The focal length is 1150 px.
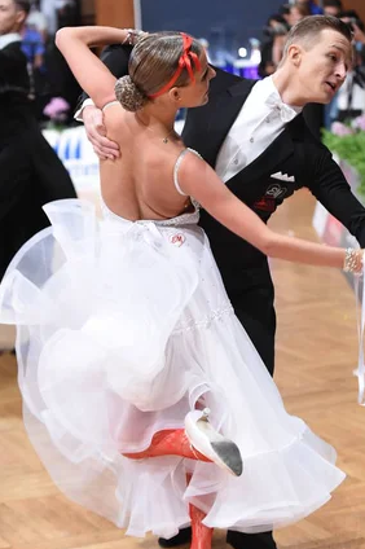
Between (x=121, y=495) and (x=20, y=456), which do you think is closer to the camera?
(x=121, y=495)

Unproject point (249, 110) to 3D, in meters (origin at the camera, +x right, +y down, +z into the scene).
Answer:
(0.18, -0.45, 3.12)

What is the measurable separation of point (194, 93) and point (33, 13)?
1046 centimetres

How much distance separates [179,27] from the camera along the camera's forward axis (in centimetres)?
1304

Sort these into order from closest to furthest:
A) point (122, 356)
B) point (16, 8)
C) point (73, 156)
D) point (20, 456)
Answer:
1. point (122, 356)
2. point (20, 456)
3. point (16, 8)
4. point (73, 156)

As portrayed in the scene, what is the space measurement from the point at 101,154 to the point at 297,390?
2.27m

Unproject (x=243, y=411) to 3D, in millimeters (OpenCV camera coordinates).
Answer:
(157, 348, 2935)

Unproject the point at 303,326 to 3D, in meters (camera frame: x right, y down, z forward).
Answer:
(0.64, 0.28, 6.04)

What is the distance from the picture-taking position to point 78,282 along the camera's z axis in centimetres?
305

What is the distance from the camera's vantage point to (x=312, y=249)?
9.23 feet

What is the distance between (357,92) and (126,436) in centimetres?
810

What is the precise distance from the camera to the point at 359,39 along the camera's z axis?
974cm

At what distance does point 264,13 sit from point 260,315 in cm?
1004

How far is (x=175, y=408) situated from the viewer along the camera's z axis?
3019 mm

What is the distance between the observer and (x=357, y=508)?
3639 millimetres

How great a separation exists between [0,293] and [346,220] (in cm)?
97

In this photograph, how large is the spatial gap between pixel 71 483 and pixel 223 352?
0.61m

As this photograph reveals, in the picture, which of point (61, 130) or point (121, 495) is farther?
point (61, 130)

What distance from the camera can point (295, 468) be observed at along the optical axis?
2.98m

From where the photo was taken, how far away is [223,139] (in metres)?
3.12

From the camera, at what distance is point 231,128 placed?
313 cm

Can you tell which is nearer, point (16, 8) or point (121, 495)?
point (121, 495)

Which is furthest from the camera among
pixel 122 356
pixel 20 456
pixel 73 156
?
pixel 73 156
